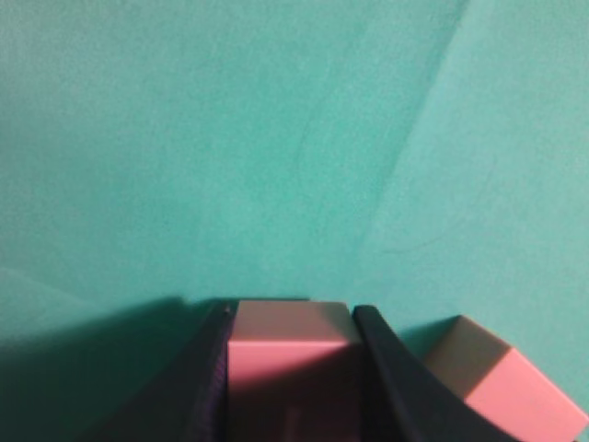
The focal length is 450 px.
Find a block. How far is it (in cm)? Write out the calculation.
Location: (295, 350)
Opposite edges: (228, 371), (359, 371)
Apparent size = 359 - 228 = 131 px
True size: about 2.9 cm
Distance from the camera = focal length * true size / apparent size = 450 * 2.9 / 131 = 10.0 cm
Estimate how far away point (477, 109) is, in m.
0.141
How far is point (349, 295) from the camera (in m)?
0.142
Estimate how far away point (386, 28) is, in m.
0.137
